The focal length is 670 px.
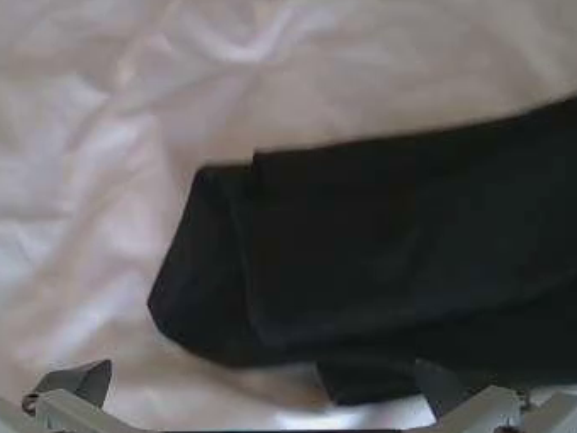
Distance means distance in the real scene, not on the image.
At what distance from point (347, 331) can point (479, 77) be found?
244 millimetres

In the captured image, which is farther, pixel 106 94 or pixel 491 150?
pixel 106 94

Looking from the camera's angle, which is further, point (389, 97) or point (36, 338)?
point (389, 97)

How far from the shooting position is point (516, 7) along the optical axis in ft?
1.686

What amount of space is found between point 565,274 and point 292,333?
117 mm

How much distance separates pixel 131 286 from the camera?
34.8 centimetres

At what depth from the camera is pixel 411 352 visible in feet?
0.924

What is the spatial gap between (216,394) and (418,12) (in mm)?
352

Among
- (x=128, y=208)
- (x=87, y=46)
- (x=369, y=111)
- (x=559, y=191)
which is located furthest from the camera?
(x=87, y=46)

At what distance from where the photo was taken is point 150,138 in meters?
0.425

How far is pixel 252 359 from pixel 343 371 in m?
0.041

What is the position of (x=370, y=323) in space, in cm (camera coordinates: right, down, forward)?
(3.3, 4.4, 27.9)

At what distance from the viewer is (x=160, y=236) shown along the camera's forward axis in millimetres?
367

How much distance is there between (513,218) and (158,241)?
18.1 cm

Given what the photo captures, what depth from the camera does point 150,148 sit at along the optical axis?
1.370ft

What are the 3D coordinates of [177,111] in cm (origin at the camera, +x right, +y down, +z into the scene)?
(-7.5, -7.1, 44.7)

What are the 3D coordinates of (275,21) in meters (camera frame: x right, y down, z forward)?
(-0.011, -0.155, 0.531)

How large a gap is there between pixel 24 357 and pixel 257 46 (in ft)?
0.971

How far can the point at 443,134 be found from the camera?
364 millimetres

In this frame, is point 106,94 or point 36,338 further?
point 106,94

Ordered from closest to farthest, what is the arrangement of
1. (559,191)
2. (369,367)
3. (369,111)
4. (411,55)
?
(369,367)
(559,191)
(369,111)
(411,55)

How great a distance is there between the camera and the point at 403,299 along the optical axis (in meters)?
0.284

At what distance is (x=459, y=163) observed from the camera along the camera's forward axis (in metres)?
0.346
